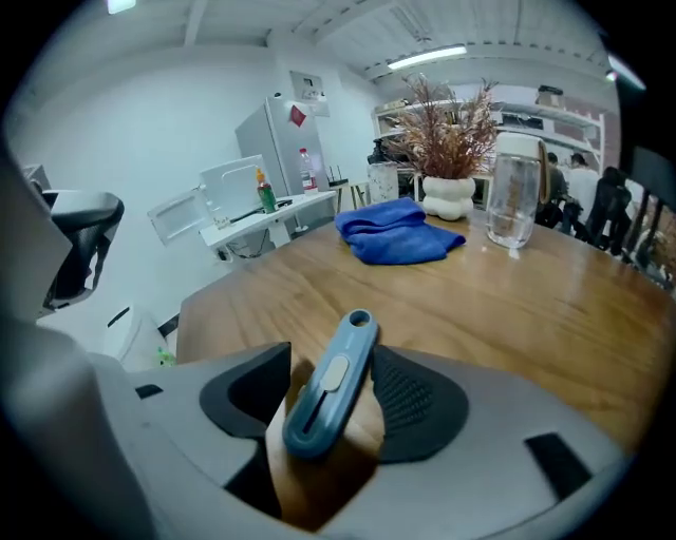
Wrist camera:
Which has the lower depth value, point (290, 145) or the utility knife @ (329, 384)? In this photo, of point (290, 145) and the utility knife @ (329, 384), the one closer to the camera is the utility knife @ (329, 384).
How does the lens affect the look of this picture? The wide-angle fisheye lens makes straight lines bend and leaves the corners black.
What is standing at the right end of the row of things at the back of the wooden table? It is a clear bottle with a white lid and a carrying strap.
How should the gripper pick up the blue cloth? It should pinch a raised fold of the fabric and lift gently, since the cloth is soft and will change shape.
